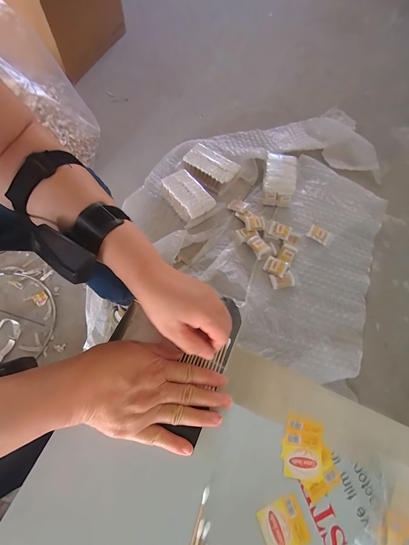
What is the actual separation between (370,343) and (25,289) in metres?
1.123

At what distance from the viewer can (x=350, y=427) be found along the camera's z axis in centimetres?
27.6

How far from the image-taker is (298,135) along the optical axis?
1069 millimetres

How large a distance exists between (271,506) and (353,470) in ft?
0.315

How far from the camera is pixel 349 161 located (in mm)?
1054

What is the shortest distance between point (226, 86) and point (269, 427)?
4.618 ft

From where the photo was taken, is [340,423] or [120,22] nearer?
[340,423]

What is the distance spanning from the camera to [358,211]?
0.951 meters

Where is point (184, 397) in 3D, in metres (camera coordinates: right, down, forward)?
(-0.021, 0.137, 0.269)

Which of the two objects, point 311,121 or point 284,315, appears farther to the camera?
point 311,121

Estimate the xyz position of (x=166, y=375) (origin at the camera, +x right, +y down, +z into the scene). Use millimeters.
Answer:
(-42, 113, 269)

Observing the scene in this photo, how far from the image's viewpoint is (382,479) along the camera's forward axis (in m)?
0.258

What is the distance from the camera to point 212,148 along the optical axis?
3.426 feet

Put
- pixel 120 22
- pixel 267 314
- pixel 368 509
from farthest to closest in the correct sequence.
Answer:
pixel 120 22, pixel 267 314, pixel 368 509

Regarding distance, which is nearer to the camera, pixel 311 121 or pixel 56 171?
pixel 56 171

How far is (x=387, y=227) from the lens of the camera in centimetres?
99.1

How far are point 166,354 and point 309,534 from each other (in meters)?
0.222

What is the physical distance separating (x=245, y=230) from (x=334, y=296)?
37.7 cm

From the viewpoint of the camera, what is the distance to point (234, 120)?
1.243 meters

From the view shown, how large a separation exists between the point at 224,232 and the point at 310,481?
2.426ft

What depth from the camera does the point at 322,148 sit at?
1057 millimetres

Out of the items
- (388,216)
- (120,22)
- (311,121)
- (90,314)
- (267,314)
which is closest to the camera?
(90,314)

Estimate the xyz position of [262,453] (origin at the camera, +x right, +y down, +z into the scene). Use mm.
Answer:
(63, 197, 267)
